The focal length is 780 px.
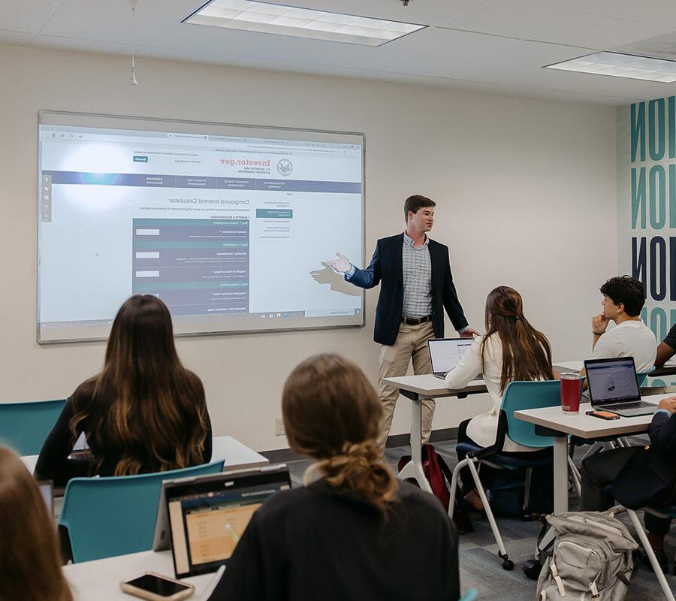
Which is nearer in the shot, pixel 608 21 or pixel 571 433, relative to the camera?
pixel 571 433

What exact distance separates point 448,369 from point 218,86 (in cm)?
247

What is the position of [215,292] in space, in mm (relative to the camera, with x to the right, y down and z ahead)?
(-839, -54, 5305)

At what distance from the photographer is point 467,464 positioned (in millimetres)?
4051

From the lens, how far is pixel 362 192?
19.0 ft

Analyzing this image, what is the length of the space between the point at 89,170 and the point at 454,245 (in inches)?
111

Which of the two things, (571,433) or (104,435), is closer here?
(104,435)

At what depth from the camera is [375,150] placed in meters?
5.84

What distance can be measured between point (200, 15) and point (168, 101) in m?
1.00

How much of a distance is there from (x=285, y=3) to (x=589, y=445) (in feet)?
13.2

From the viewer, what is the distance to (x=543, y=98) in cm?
650

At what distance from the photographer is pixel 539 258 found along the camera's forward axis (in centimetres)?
659

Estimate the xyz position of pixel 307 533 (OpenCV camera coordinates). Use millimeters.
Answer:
(-54, 413, 1379)

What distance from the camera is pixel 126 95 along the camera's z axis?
5.01 metres

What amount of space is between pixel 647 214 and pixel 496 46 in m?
2.62

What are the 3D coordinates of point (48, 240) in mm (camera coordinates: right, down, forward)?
(-1797, -371, 4816)

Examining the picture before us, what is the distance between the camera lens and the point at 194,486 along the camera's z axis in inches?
72.9

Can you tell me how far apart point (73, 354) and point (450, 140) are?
327cm

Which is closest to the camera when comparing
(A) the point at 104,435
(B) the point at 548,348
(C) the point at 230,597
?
(C) the point at 230,597

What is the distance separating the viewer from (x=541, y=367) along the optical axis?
13.0 feet

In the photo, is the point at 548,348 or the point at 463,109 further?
the point at 463,109

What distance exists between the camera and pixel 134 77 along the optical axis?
4.86 metres

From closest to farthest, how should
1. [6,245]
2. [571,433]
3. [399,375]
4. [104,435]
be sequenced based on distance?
[104,435]
[571,433]
[6,245]
[399,375]
